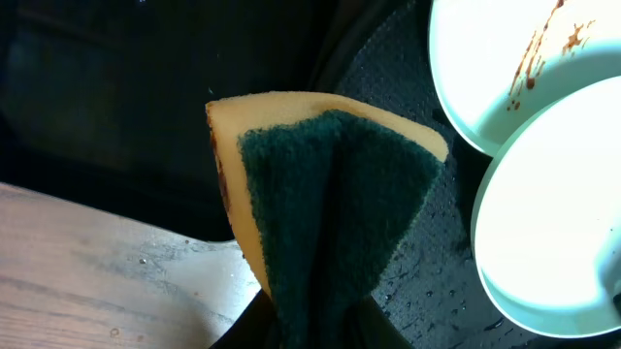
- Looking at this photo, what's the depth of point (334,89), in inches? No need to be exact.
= 8
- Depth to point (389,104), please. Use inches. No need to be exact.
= 8
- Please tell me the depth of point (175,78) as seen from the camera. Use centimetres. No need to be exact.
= 19
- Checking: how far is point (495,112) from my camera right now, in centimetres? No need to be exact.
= 21
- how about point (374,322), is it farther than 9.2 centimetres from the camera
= No
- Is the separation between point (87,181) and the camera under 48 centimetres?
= Yes
